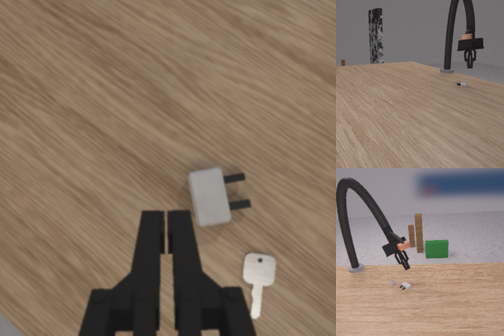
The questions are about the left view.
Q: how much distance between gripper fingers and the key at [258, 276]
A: approximately 125 mm
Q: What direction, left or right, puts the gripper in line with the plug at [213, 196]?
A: right
